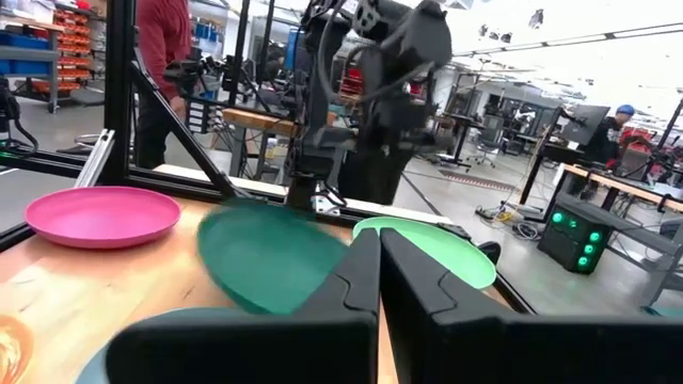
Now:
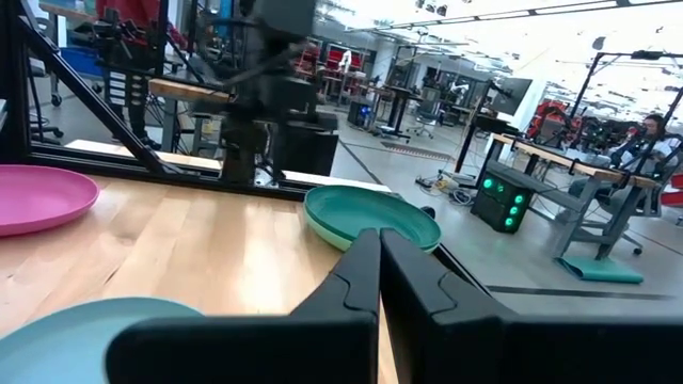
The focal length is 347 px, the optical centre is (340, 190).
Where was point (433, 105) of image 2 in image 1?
[496, 133]
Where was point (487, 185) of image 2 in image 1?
[556, 219]
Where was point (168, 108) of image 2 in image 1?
[237, 135]
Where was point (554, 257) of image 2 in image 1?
[640, 305]
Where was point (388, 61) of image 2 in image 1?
[449, 89]
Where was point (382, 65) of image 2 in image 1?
[442, 93]
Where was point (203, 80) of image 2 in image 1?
[270, 109]
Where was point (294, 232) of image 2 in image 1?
hidden
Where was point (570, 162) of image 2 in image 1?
[659, 198]
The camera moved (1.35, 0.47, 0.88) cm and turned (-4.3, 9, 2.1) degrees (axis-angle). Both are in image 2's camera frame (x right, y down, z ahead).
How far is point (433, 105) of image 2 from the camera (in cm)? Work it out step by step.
Match in image 1: (496, 133)
Lens distortion: small
Without the rotation = (496, 133) rotated by (4.3, -9, -2.1) degrees = (434, 105)
Shift in x = 434 − 433 = 1 px, too small to triangulate
Depth ≈ 559.1 cm
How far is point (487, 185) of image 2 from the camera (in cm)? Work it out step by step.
Match in image 1: (556, 219)
Lens distortion: small
Without the rotation = (556, 219) rotated by (4.3, -9, -2.1) degrees = (487, 185)
Shift in x = 487 − 487 = 0 px, too small to triangulate
Depth ≈ 366.3 cm
